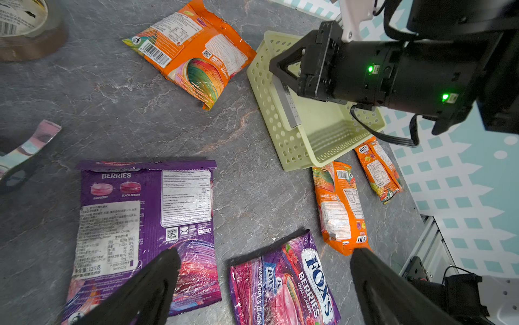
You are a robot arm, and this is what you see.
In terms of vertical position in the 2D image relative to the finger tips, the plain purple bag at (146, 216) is further up.
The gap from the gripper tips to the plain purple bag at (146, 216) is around 15.2 cm.
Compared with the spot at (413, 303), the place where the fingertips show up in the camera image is higher.
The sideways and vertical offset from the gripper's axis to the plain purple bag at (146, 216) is 12.0 cm to the left and 4.8 cm down.
